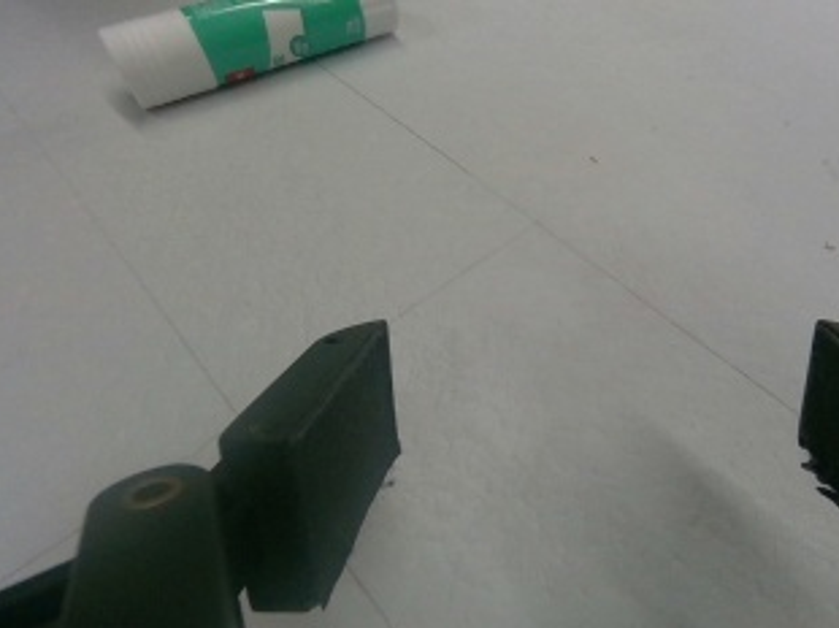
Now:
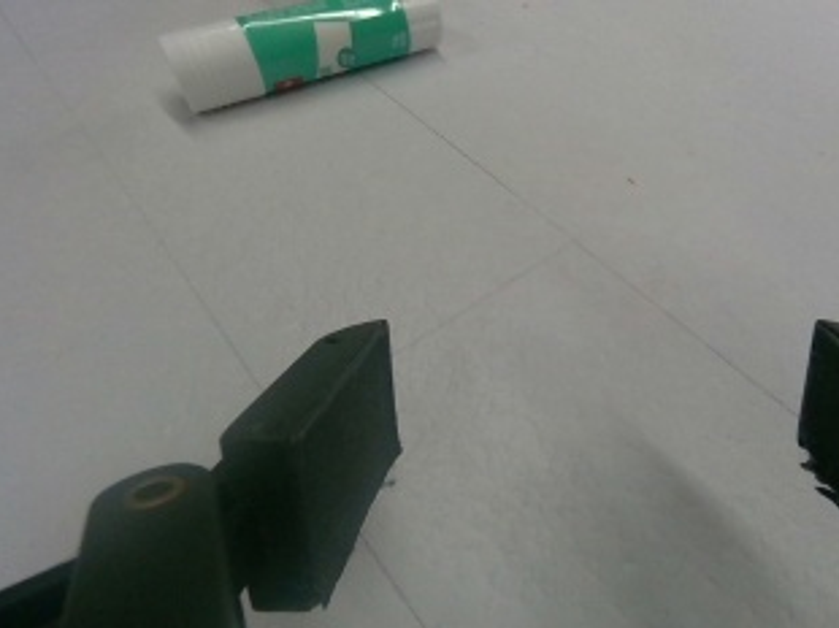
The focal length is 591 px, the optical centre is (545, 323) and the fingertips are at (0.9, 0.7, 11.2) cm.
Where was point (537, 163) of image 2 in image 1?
[498, 146]
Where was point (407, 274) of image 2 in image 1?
[366, 264]
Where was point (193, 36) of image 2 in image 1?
[136, 29]
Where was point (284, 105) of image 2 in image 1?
[237, 98]
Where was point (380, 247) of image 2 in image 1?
[338, 238]
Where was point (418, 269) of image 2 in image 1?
[377, 258]
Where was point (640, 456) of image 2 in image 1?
[616, 441]
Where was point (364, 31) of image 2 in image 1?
[315, 17]
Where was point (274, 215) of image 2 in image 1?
[229, 210]
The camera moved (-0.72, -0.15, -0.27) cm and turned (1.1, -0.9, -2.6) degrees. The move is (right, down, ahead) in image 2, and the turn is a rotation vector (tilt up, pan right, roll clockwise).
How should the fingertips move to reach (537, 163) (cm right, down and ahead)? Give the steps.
In image 1: (498, 146)
Lens distortion: small
With the camera's turn undone = (498, 146) rotated by (-1.1, 0.9, 2.6) degrees = (515, 157)
Shift in x = 515 - 537 = -22 px
Pixels from centre = 515 - 545 = -30 px
Depth = (focal length · move right - pixels from centre · move ahead) / shift = (591 · (-0.72) - (-30) · (-0.27)) / (-22) = (-425.52 - 8.1) / (-22) = -433.62 / (-22) = 19.7 cm
Right of the camera = (x - centre x) · depth / focal length = (537 - 545) · 19.7 / 591 = -0.3 cm
Down from the camera = (y - centre y) · depth / focal length = (163 - 323) · 19.7 / 591 = -5.3 cm
Offset = (right, down, depth) - fingertips = (-0.3, -5.3, 19.7) - (0.9, 0.7, 11.2) = (-1.2, -6.0, 8.5) cm
Between the fingers? no
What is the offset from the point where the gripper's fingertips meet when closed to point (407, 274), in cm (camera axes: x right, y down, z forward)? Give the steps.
In image 1: (366, 264)
Lens distortion: small
With the camera's turn undone = (366, 264) rotated by (-1.1, 0.9, 2.6) degrees = (379, 268)
Shift in x = 379 - 407 = -28 px
Pixels from centre = 379 - 545 = -166 px
Depth = (focal length · move right - pixels from centre · move ahead) / shift = (591 · (-0.72) - (-166) · (-0.27)) / (-28) = (-425.52 - 44.82) / (-28) = -470.34 / (-28) = 16.8 cm
Right of the camera = (x - centre x) · depth / focal length = (407 - 545) · 16.8 / 591 = -3.9 cm
Down from the camera = (y - centre y) · depth / focal length = (274 - 323) · 16.8 / 591 = -1.4 cm
Offset = (right, down, depth) - fingertips = (-3.9, -1.4, 16.8) - (0.9, 0.7, 11.2) = (-4.8, -2.1, 5.6) cm
Between the fingers? no
